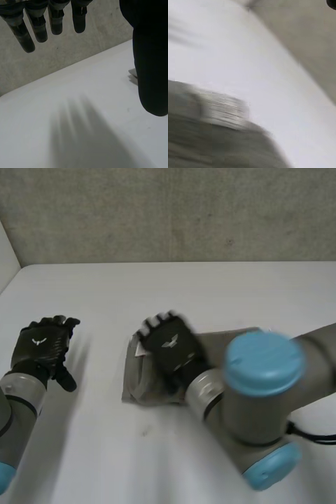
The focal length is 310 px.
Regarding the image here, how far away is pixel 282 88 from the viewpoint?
539 mm

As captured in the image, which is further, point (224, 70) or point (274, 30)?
point (274, 30)

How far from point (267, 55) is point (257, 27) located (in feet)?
0.583

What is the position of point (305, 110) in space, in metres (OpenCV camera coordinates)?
(0.093, 0.046, 0.534)

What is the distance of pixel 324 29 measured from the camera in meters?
0.763

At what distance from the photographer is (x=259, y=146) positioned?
338 mm

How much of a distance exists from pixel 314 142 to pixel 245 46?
0.235 meters

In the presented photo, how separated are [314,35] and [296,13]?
9.0cm

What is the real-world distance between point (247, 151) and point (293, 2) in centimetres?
60.5

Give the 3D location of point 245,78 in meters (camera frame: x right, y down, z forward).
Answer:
(-0.009, -0.008, 0.460)

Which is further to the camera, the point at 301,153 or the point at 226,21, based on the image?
the point at 226,21

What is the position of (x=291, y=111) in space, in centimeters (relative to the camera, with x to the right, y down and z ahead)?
(6.2, 4.4, 48.3)

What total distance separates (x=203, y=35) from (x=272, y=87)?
14.0cm

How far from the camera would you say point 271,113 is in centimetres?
42.6

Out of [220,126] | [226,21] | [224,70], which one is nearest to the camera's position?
[220,126]

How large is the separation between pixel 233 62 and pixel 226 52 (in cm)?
2.4

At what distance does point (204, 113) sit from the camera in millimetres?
313

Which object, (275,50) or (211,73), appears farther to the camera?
(275,50)

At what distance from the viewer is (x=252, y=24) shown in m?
0.786

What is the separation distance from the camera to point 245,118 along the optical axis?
36.4cm

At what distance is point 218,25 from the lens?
58.4cm

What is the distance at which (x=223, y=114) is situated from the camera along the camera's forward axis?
336 mm

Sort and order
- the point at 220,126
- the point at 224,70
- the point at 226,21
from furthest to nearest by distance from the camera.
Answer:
1. the point at 226,21
2. the point at 224,70
3. the point at 220,126
